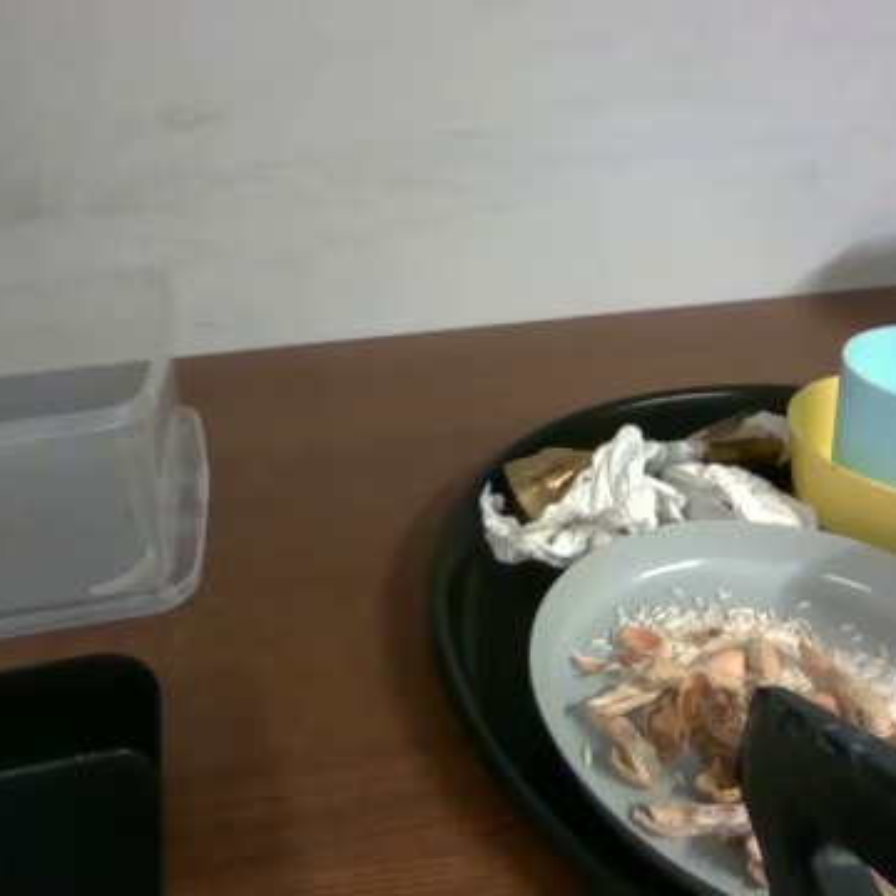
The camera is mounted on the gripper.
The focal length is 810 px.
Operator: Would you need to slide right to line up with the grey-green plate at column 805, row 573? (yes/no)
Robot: yes
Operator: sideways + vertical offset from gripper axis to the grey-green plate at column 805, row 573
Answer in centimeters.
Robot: 19.3 centimeters to the right, 12.7 centimeters down
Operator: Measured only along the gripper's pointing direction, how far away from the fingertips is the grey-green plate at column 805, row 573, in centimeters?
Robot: 21.6 centimeters
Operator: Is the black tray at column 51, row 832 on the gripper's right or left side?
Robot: left
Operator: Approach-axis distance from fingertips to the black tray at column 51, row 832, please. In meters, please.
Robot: 0.115 meters
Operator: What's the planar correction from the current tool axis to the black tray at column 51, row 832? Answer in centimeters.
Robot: 10.2 centimeters to the left, 16.3 centimeters down
